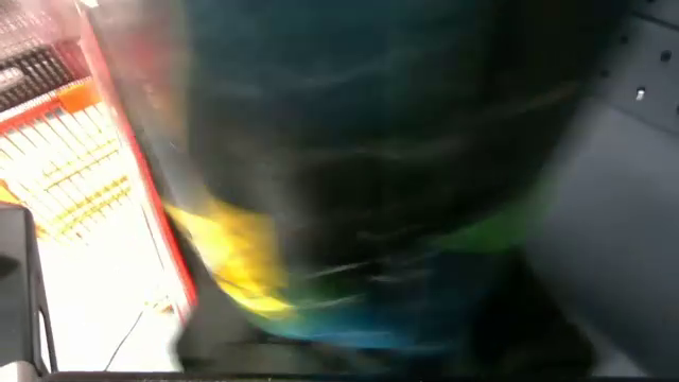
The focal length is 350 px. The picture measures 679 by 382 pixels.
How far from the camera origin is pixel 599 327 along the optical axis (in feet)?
0.54

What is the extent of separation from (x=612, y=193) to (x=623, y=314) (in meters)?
0.08

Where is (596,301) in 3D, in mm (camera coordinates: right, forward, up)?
(130, 172, -56)

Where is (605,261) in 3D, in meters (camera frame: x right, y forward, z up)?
(0.142, 0.183, -0.038)

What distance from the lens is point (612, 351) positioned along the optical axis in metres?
0.16

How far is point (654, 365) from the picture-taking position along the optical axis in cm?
15.3

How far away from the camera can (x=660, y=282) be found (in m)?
0.17

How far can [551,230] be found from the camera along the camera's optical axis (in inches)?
7.74

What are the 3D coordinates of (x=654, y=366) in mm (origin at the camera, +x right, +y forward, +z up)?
(141, 153, -78)

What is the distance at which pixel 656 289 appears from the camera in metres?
0.17

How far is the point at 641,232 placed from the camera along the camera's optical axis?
0.19 m

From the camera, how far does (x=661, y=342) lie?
15.8 cm

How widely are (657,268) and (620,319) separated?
0.04m

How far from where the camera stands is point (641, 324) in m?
0.16
